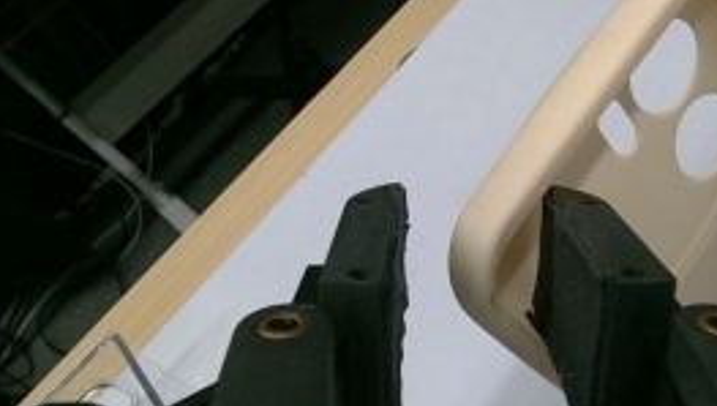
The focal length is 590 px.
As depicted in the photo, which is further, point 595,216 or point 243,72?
point 243,72

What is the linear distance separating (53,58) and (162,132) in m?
0.45

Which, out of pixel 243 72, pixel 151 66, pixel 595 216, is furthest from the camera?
pixel 151 66

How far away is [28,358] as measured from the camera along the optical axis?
1647 millimetres

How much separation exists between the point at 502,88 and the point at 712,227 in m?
0.28

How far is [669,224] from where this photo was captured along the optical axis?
0.12 meters

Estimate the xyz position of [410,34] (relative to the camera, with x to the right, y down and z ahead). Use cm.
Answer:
(4.8, -15.0, 53.5)

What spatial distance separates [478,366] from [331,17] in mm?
909

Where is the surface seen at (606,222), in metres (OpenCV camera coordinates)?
(0.036, 0.003, 0.082)

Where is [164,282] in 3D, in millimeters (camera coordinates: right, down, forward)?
(-149, 63, 483)

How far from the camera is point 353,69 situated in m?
0.55

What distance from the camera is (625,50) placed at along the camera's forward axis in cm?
9.7

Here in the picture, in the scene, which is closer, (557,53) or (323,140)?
(557,53)

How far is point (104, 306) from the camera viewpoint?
5.345 feet

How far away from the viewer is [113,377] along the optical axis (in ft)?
1.33

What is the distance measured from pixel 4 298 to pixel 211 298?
1.66 meters

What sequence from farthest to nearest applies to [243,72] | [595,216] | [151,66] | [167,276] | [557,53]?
[151,66] → [243,72] → [167,276] → [557,53] → [595,216]

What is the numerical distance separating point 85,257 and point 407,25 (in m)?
1.49

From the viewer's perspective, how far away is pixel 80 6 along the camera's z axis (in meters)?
1.63

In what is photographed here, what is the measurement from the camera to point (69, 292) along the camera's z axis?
175.1 centimetres

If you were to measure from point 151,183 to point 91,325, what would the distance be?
40.0 centimetres

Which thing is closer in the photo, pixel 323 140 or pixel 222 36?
pixel 323 140

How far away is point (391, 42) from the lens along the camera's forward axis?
54.2cm
